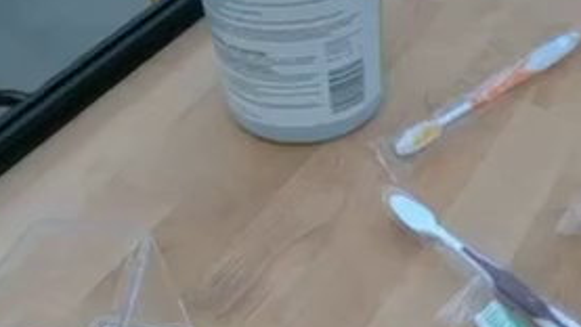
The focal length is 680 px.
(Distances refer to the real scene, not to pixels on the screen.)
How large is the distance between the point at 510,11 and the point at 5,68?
183.3 cm

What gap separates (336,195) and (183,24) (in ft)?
0.705

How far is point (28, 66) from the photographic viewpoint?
6.772 feet

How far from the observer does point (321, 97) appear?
0.413m

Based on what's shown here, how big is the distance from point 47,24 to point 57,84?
1.851 m

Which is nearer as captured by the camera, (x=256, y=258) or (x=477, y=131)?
(x=256, y=258)

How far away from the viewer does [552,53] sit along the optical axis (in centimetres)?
46.4

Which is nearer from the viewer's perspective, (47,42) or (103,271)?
(103,271)

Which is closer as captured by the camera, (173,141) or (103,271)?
(103,271)

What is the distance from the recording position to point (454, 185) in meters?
0.397

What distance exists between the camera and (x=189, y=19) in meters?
0.547

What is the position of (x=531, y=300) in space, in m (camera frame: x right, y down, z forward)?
(0.122, 0.069, 0.327)

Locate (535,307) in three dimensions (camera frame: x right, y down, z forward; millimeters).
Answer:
(123, 71, 322)

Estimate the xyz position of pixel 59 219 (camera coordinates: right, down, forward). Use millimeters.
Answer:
(-133, 34, 418)

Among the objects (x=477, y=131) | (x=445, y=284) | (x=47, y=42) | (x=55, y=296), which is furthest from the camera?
(x=47, y=42)

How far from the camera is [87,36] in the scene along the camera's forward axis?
213.1 cm

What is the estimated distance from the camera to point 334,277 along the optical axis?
14.19 inches

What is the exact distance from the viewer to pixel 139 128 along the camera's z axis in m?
0.468

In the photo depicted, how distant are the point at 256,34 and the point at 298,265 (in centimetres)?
12.7

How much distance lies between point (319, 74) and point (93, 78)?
6.87 inches

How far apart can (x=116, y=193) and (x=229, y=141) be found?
7.7 centimetres

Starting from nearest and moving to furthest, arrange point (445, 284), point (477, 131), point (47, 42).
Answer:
1. point (445, 284)
2. point (477, 131)
3. point (47, 42)

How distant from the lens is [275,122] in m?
0.427
